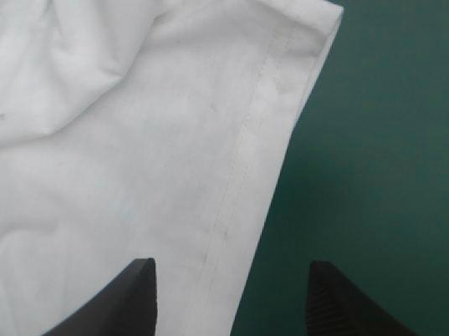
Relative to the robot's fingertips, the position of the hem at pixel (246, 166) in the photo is higher.
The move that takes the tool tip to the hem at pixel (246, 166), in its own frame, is 1 cm to the right, 1 cm up and 7 cm forward.
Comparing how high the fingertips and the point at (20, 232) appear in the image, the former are lower.
